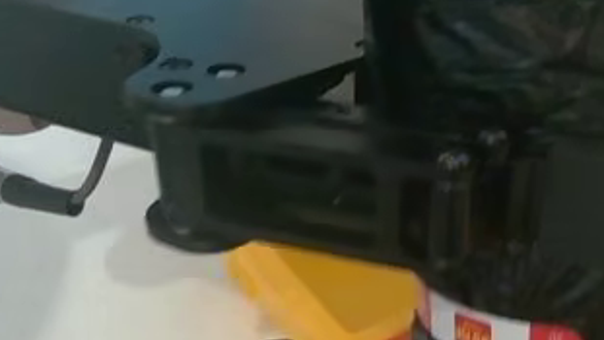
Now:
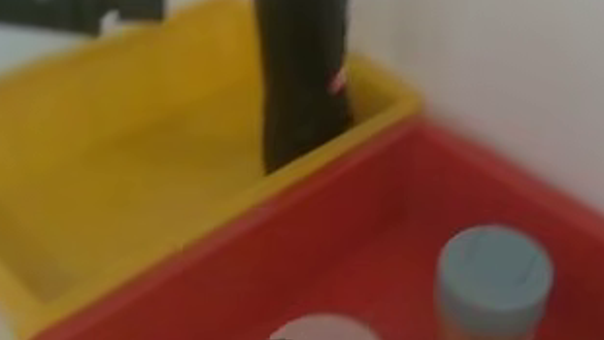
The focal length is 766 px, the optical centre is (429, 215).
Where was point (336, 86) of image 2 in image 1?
out of view
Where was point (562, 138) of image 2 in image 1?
out of view
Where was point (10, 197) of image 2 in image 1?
hidden
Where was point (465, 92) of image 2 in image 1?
out of view
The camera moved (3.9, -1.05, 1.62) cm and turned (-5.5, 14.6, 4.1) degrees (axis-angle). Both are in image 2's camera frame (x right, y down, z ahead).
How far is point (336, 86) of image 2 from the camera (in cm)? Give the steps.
In image 1: out of view, so can't triangulate
Estimated depth ≈ 40.0 cm
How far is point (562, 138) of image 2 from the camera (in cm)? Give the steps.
In image 1: out of view, so can't triangulate
Estimated depth ≈ 39.0 cm
